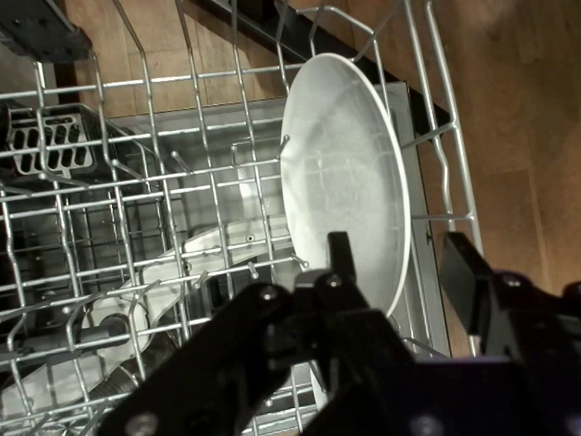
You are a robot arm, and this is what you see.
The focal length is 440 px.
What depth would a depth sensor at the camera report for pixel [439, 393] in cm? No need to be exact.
Roughly 8 centimeters from the viewpoint.
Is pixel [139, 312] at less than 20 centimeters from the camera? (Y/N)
N
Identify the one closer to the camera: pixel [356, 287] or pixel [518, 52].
The nearer one is pixel [356, 287].
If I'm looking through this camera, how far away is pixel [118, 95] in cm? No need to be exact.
It's roughly 99 centimeters from the lens.
